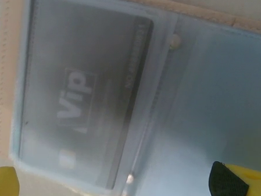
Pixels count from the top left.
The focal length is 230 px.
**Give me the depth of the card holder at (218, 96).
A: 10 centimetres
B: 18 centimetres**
A

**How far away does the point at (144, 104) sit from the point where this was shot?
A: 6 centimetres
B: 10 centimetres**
B

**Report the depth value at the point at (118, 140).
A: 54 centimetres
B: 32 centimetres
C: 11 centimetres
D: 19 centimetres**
C

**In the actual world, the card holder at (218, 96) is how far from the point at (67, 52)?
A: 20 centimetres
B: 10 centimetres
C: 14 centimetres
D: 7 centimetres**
D

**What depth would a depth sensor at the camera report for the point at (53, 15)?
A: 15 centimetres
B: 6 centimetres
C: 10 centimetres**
C

